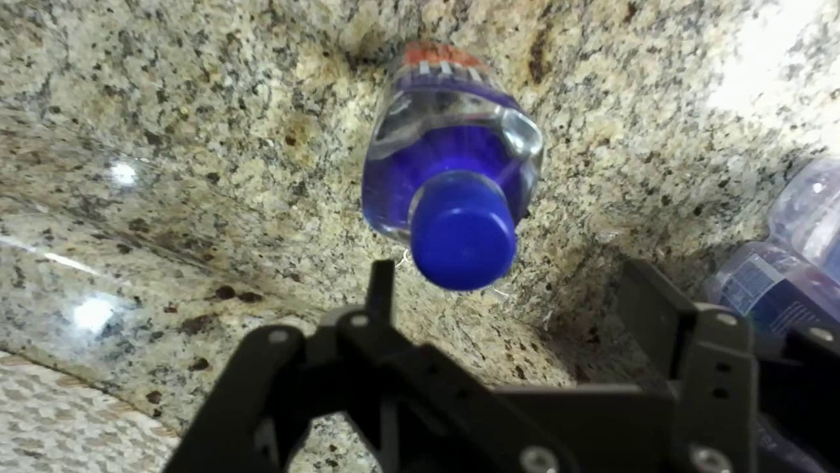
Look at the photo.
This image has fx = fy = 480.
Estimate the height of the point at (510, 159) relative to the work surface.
Around 5.6 inches.
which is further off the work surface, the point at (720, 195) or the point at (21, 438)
The point at (21, 438).
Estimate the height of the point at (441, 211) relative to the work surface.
Around 7.0 inches.
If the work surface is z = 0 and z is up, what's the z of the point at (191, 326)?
Around 4.6 inches.
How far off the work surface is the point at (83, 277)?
Around 4.6 inches.
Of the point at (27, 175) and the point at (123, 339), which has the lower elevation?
The point at (27, 175).
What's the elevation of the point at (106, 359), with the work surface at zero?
Around 4.6 inches.
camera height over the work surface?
Around 11.6 inches.
